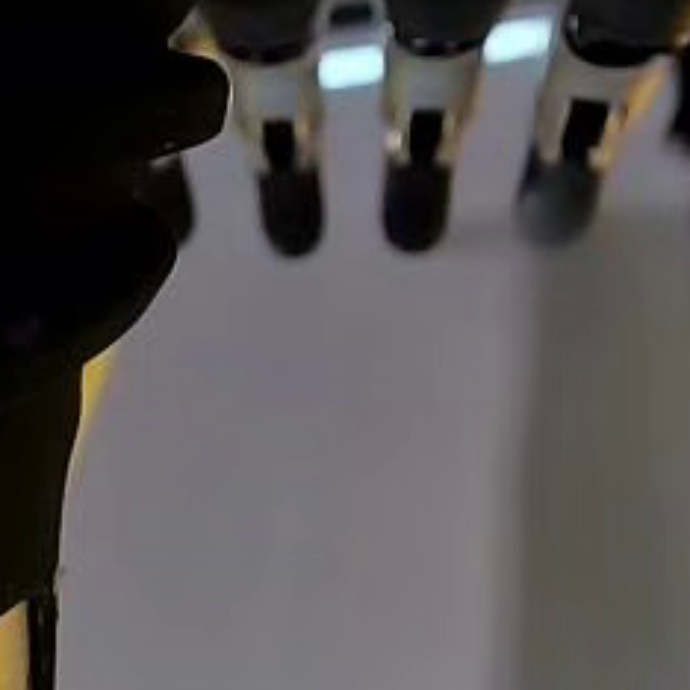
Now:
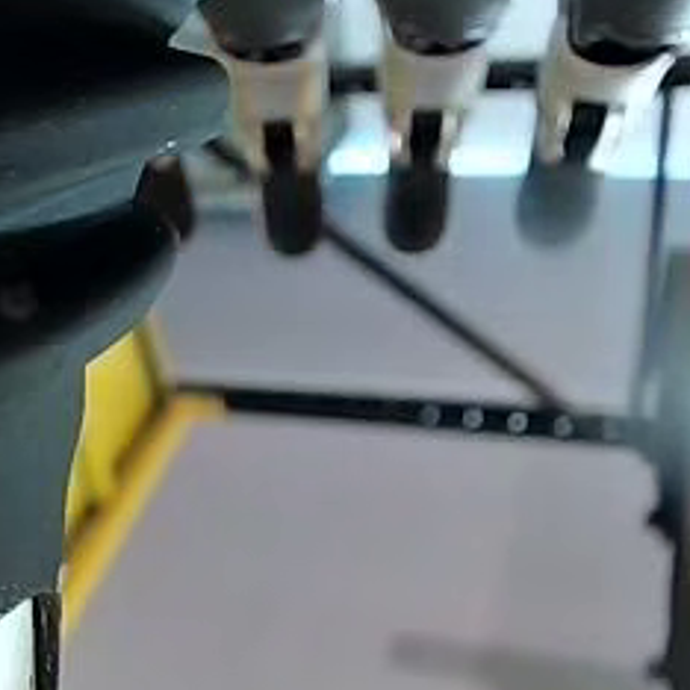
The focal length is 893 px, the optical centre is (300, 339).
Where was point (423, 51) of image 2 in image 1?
on the gripper
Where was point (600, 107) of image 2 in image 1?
on the gripper
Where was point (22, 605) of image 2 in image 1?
on the gripper
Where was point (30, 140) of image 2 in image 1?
on the gripper
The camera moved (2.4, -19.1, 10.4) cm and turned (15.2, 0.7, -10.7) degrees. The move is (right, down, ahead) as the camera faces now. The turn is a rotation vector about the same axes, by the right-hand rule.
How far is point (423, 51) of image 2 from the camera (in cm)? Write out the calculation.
Match in image 1: it moves with the camera, so can't triangulate
Depth ≈ 14.6 cm
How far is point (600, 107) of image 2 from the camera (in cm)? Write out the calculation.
Match in image 1: it moves with the camera, so can't triangulate
Depth ≈ 16.0 cm
